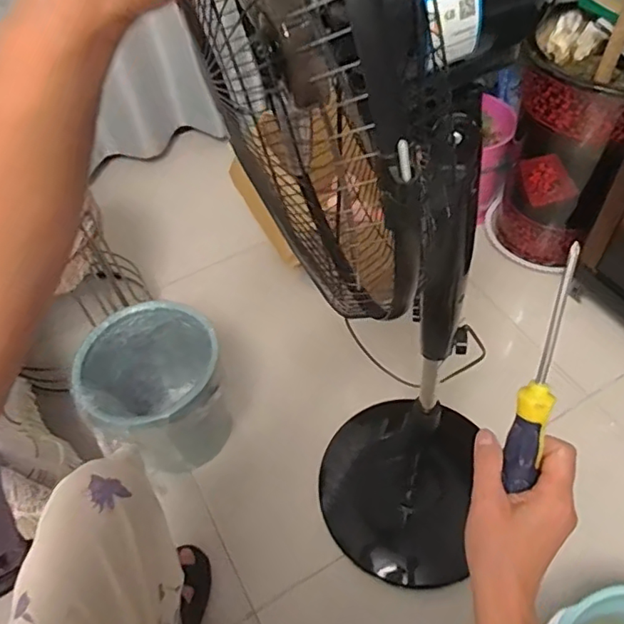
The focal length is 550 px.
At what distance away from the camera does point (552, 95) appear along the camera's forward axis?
3.190 ft

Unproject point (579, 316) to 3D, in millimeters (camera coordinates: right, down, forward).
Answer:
(598, 10, 1223)

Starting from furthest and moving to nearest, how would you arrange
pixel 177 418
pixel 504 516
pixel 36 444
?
1. pixel 177 418
2. pixel 36 444
3. pixel 504 516

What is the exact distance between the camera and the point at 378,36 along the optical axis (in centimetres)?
36.1

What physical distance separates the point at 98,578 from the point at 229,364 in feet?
2.294

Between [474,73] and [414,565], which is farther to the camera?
[414,565]

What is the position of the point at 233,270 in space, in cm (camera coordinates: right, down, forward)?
(-18.4, -9.7, 130.5)

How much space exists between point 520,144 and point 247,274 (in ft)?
2.184

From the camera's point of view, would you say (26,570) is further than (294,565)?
No

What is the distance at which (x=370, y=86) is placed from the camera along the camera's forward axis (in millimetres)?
392

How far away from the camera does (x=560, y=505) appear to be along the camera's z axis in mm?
364

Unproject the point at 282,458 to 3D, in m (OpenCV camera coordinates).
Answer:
(-0.057, 0.280, 1.063)

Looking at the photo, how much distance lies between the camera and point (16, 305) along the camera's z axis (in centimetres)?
28.5

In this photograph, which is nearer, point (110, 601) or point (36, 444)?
point (110, 601)

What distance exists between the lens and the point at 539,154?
1103mm

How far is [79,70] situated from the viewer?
0.247 metres

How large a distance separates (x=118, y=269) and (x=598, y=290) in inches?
40.79

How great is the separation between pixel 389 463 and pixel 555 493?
2.392ft

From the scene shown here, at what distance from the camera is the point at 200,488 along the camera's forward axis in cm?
104.2

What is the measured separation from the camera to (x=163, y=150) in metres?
1.570

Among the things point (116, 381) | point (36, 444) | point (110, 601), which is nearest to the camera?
point (110, 601)

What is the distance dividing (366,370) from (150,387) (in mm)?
434

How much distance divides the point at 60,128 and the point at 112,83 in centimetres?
125.7
